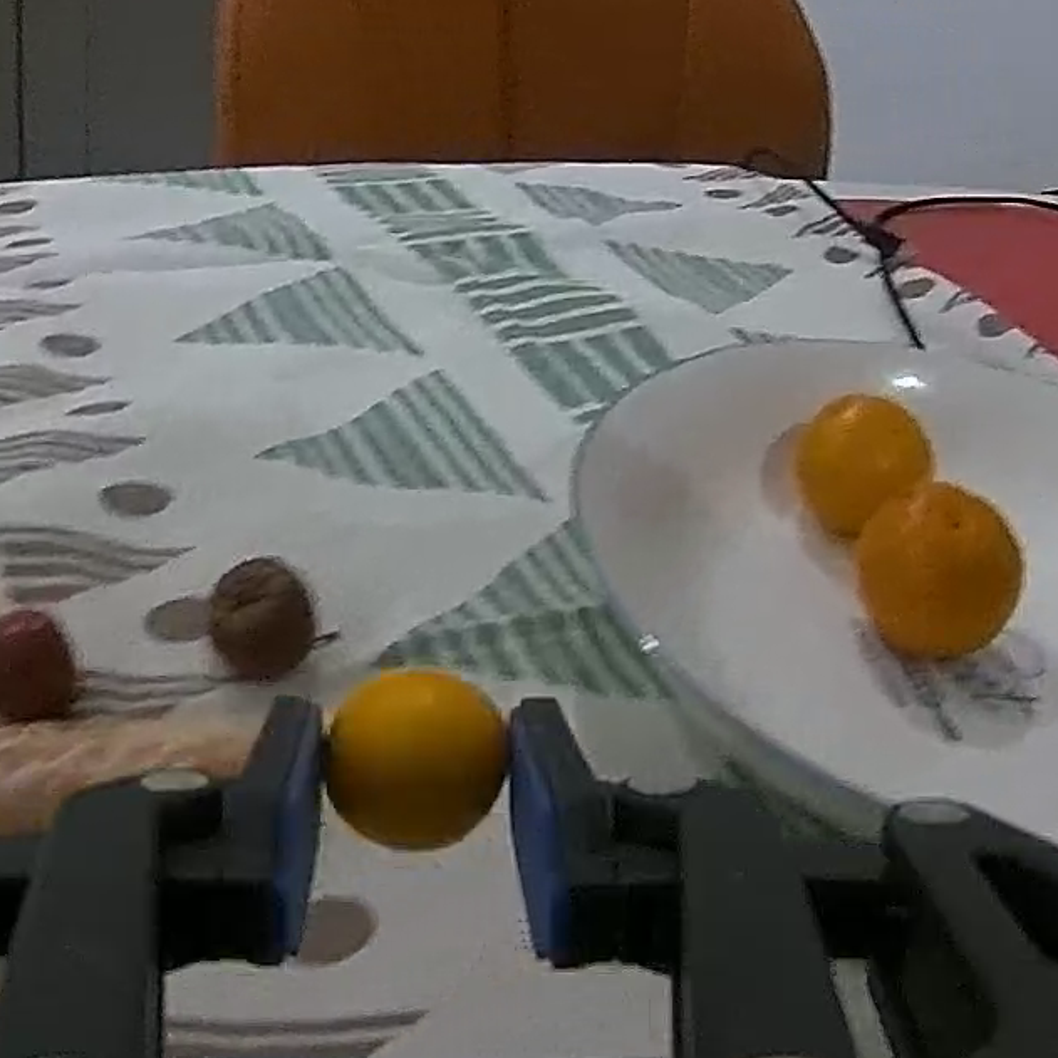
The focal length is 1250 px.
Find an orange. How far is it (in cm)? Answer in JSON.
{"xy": [933, 557], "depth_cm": 27.1}
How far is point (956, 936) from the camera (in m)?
0.074
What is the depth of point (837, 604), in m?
0.301
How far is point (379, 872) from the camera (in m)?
0.224
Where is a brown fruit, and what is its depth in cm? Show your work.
Pixel: (262, 611)
Edges: (262, 557), (262, 679)
Span in pixels = 679 − 557 = 122 px
Physical span ≈ 2.7 cm
Depth = focal length × physical span / span in pixels = 1250 × 2.7 / 122 = 27.7 cm
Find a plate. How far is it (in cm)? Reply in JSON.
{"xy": [718, 572], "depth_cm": 30.2}
